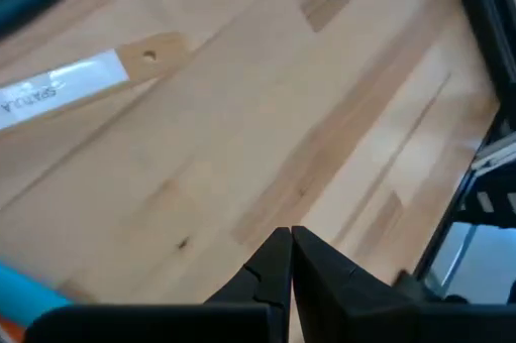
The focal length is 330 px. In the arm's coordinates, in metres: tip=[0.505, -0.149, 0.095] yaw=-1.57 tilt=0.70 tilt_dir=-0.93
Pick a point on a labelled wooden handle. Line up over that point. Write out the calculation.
Labelled wooden handle: at (47, 90)
Going straight down, the gripper lands at: (186, 224)
Error right in the image ≈ -0.070 m
Error up in the image ≈ 0.052 m
Image right, in the arm's axes = (cos(yaw), sin(yaw)) = (cos(-1.57), sin(-1.57)) = (0.001, -1.000)
Image up, in the arm's axes = (-sin(yaw), cos(yaw)) = (1.000, 0.001)
Move = error right × image right + error up × image up = -0.070 × (0.001, -1.000) + 0.052 × (1.000, 0.001) = (0.052, 0.070) m
New position = tip + move = (0.505, -0.149) + (0.052, 0.070) = (0.557, -0.079) m
Distance to move = √(0.052² + 0.070²) = 0.087 m
Already lined up (within 0.02 m)? 0.087 ≥ 0.02, so no
